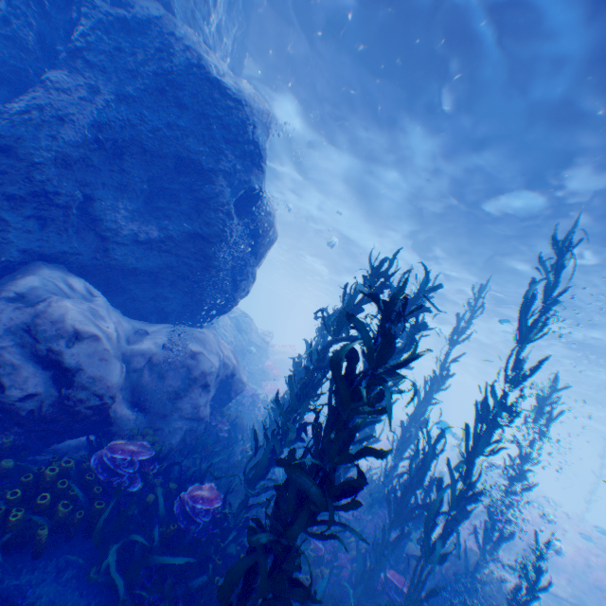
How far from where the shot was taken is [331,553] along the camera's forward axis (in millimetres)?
7117

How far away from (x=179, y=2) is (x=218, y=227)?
17.6 ft

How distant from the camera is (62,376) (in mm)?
5188

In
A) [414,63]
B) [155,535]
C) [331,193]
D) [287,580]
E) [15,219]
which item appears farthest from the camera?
[331,193]

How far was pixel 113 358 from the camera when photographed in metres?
5.68

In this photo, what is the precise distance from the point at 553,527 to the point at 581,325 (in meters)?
14.4

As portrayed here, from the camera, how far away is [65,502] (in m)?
4.55

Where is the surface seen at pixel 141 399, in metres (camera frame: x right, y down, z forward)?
(-3.71, 2.21, 6.97)

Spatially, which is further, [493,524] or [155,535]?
[493,524]

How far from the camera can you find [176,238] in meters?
8.31

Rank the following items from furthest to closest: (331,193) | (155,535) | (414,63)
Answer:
1. (331,193)
2. (414,63)
3. (155,535)

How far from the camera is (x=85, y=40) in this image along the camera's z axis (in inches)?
257

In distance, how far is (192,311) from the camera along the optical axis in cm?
968

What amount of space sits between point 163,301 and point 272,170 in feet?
42.6

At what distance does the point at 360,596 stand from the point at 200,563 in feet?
10.9

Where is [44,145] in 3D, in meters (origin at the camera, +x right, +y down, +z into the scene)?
(-5.10, -3.12, 5.99)

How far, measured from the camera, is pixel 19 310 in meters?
5.52

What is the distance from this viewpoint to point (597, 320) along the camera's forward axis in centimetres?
1565

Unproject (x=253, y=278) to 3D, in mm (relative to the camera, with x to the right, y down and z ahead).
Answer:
(-1700, -826, 10359)

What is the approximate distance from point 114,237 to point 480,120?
423 inches

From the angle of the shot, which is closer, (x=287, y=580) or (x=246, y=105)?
(x=287, y=580)

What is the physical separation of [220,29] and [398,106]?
594 centimetres

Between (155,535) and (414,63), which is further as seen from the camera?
(414,63)
